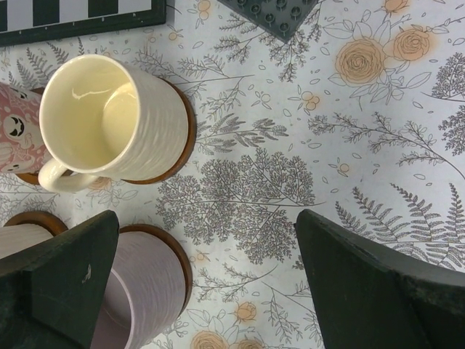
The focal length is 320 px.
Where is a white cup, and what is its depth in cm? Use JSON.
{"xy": [114, 120], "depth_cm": 30.9}
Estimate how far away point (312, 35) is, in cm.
28.0
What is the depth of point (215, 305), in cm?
30.6
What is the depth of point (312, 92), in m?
0.280
